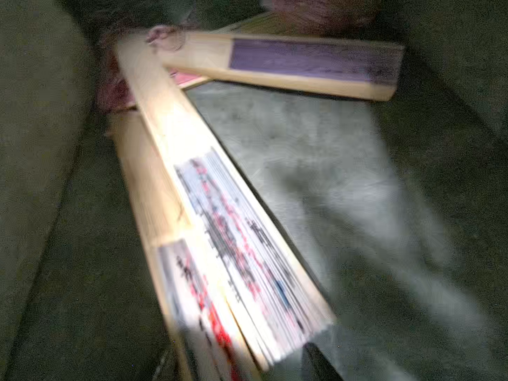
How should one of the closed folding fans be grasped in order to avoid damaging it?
Gently, by its rigid wooden sides.
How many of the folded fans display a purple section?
One folded fan displays a purple section.
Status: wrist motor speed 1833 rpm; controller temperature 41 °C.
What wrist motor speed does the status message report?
1833 rpm
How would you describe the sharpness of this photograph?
The photograph is noticeably blurred, and fine details are indistinct.
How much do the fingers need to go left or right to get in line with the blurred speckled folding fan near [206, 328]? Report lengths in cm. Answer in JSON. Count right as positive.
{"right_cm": -1.1}
